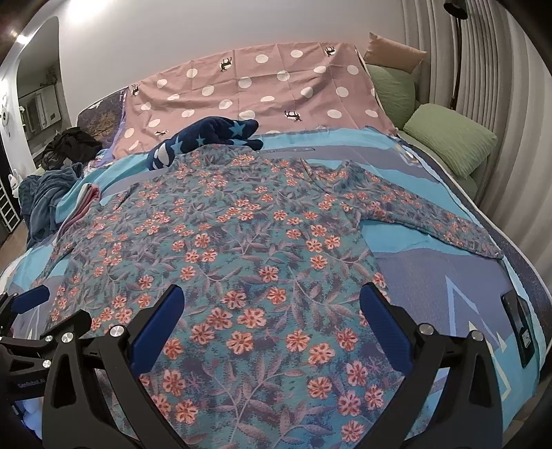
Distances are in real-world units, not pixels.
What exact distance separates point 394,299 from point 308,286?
8.9cm

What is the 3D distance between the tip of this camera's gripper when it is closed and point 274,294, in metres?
0.061

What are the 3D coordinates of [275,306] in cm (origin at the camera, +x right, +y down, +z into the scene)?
(0.2, 7.1, 17.5)

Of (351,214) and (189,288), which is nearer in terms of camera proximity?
(189,288)

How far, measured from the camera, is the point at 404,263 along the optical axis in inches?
8.26

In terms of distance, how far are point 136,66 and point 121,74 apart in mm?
135

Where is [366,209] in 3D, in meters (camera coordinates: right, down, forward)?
(0.125, -0.021, 0.267)

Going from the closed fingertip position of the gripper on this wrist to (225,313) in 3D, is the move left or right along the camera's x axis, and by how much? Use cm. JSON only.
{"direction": "left", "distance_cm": 4.3}

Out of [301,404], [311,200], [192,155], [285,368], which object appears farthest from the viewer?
[192,155]

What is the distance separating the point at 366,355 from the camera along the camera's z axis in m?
0.128

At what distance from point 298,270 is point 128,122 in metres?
1.318

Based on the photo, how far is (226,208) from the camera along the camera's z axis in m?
0.297

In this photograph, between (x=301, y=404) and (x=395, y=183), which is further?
(x=395, y=183)

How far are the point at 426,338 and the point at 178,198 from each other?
36.6 cm

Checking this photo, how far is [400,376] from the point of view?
0.366ft

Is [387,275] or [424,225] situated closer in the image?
[387,275]

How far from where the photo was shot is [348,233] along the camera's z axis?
229mm

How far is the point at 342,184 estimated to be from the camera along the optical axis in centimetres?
31.7

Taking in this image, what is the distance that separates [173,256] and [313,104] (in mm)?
949

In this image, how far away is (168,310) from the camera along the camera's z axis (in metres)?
0.088

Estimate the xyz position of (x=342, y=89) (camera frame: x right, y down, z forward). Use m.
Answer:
(0.357, -0.705, 0.906)

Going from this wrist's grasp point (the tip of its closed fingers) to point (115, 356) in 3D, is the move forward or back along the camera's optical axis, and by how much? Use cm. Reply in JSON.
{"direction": "back", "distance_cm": 8.3}

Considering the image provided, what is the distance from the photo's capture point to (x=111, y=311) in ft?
0.548

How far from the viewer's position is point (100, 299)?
177mm

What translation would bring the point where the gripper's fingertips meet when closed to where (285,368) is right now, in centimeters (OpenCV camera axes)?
(0.7, 6.8, 0.1)

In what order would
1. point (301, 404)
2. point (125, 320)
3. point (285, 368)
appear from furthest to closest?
point (125, 320)
point (285, 368)
point (301, 404)

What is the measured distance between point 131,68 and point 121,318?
5.158 ft
